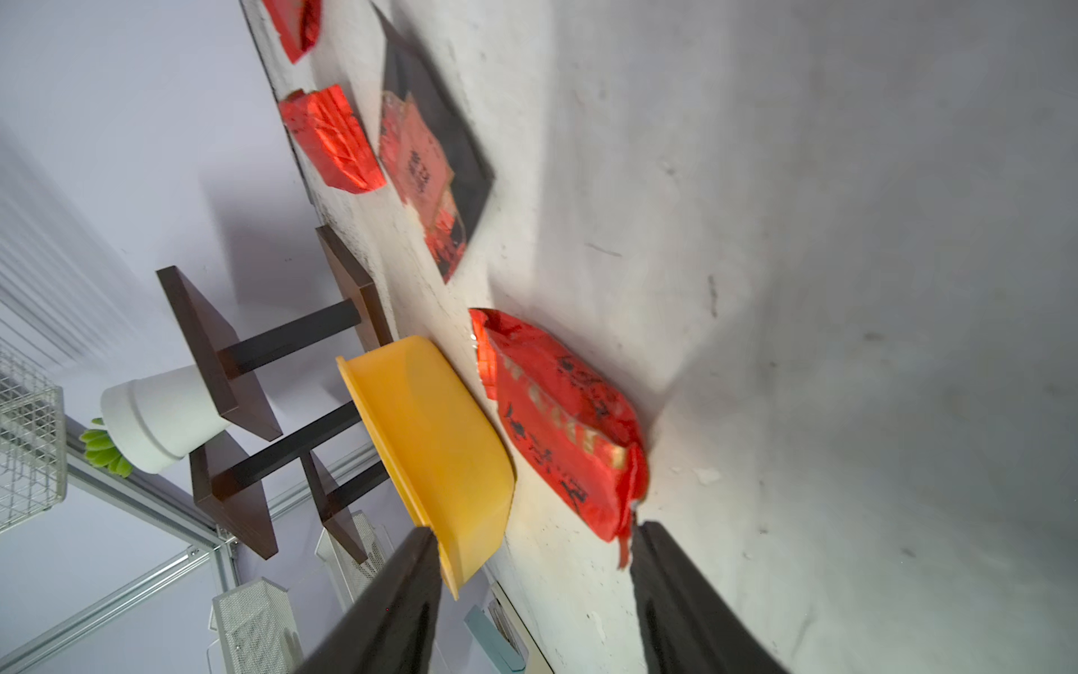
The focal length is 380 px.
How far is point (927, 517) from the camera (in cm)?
7.0
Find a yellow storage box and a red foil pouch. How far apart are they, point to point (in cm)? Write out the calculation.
Yellow storage box: at (443, 455), depth: about 22.5 cm
Red foil pouch: at (566, 417), depth: about 12.1 cm
Gap in the image plane: about 7.7 cm
Depth gap = 22.5 - 12.1 = 10.4 cm
Straight-line distance = sqrt(gap in the image plane^2 + depth gap^2) = sqrt(7.7^2 + 10.4^2) = 12.9 cm
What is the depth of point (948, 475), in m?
0.065
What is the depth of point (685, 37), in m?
0.070
